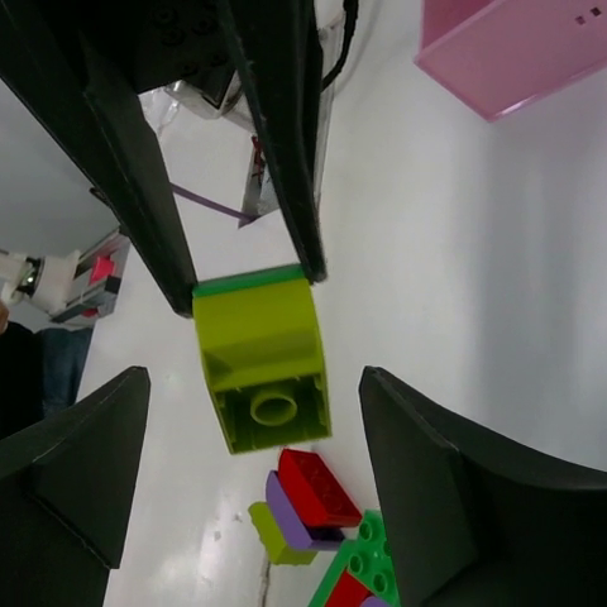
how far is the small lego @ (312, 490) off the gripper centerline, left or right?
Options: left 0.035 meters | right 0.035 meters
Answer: right 0.035 meters
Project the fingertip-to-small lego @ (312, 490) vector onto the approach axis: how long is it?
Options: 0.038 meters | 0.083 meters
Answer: 0.038 meters
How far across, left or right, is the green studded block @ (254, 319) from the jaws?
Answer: Right 0.001 meters
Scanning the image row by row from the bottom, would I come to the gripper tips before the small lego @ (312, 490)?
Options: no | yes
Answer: no
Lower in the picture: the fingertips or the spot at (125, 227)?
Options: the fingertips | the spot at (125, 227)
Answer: the fingertips
